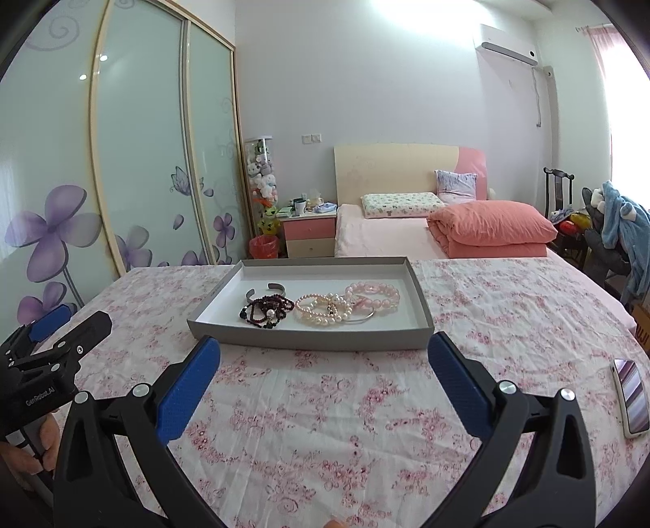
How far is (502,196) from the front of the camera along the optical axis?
211.5 cm

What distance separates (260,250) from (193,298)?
5.446ft

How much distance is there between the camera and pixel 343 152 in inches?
81.37

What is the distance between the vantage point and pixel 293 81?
73.15 inches

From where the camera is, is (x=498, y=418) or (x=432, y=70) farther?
(x=432, y=70)

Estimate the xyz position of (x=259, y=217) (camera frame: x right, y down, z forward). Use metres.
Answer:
(-0.611, -0.432, 2.272)

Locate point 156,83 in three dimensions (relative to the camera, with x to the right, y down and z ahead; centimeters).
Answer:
(-97.7, -104.8, 91.1)

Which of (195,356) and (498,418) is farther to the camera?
(195,356)

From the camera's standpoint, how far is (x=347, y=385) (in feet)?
0.796

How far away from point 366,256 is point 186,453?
119.0cm

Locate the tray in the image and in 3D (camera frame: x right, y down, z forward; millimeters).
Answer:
[309, 338], at (-18, 87, 283)

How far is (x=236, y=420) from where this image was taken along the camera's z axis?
204 mm

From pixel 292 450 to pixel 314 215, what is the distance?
1.932 metres

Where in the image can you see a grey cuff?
(266, 289)

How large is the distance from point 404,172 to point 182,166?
1.799 meters

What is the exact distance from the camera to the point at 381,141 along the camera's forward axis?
2.049 m

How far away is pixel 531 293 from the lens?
337 mm

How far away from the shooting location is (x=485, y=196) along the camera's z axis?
2.002 m

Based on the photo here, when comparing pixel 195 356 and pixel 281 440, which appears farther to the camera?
pixel 281 440
